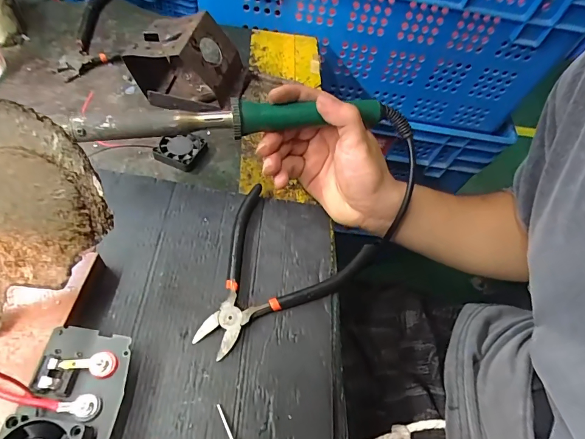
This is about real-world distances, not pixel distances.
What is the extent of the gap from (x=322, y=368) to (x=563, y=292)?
7.00 inches

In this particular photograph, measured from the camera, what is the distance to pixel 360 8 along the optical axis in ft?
1.662

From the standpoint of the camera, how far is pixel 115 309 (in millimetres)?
277

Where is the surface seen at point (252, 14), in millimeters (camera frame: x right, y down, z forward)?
(-56, -288, 527)

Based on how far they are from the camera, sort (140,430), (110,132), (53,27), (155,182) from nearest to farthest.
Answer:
1. (140,430)
2. (110,132)
3. (155,182)
4. (53,27)

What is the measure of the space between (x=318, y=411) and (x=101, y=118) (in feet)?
0.875

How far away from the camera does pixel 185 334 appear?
27.7 cm

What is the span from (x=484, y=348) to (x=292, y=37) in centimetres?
44.8

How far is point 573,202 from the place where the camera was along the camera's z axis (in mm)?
265

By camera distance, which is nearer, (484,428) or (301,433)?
(301,433)

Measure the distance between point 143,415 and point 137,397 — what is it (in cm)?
1.3

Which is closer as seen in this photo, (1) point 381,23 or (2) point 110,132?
(2) point 110,132

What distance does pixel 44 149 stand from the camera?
18.2cm

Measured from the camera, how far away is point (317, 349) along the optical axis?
283 millimetres

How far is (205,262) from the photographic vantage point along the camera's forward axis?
0.313 metres

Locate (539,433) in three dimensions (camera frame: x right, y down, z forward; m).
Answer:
(0.193, 0.167, 0.292)

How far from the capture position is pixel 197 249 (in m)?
0.317

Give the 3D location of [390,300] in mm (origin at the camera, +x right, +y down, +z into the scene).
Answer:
(113, 94, 435)

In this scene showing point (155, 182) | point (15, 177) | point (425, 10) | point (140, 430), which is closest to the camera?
point (15, 177)

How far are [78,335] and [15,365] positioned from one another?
3.8 cm

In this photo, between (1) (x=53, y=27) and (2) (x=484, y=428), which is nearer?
(2) (x=484, y=428)

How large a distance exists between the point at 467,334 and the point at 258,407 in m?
0.243

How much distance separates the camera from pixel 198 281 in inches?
11.90
